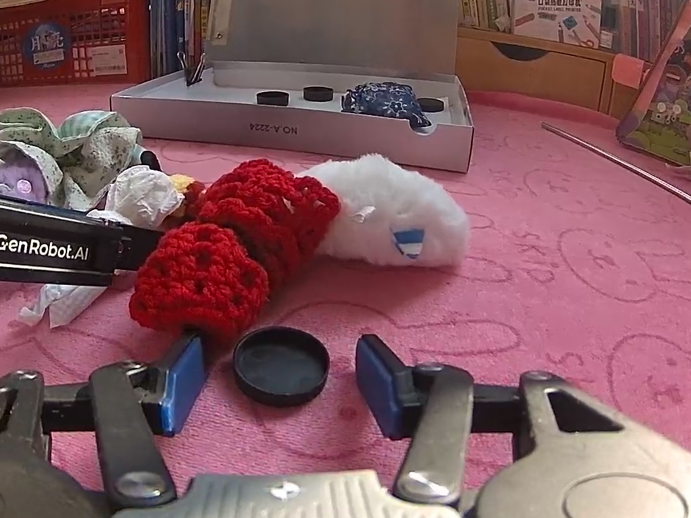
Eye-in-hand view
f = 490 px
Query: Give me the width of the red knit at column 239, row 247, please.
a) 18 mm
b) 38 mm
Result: b
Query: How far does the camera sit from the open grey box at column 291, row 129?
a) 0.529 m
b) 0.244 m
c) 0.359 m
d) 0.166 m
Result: c
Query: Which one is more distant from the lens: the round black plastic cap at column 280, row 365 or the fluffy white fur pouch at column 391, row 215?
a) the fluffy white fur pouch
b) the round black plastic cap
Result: a
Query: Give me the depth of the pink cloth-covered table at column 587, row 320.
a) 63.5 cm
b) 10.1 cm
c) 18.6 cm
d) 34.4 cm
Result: c
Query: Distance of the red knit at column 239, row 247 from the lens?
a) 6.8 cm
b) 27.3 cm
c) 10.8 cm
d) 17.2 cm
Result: d
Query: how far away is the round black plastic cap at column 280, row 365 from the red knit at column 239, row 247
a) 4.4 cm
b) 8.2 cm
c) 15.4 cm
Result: a
